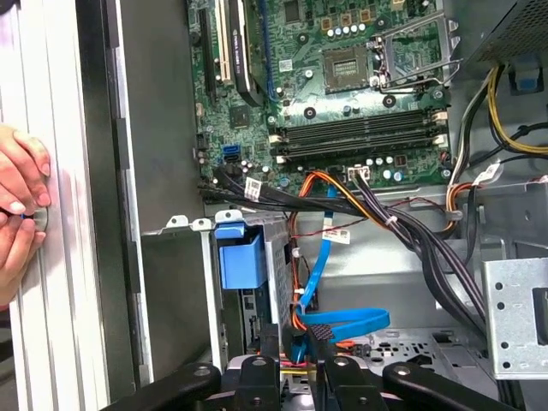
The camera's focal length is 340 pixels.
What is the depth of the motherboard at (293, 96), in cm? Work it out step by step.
Physical size: about 24.9 cm
Endpoints: (195, 96), (449, 96)
Apparent size = 449 - 195 = 254 px
Distance = focal length * physical size / apparent size = 340 * 24.9 / 254 = 33.3 cm
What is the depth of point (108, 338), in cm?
20.6
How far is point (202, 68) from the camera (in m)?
0.359
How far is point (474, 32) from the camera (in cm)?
25.3
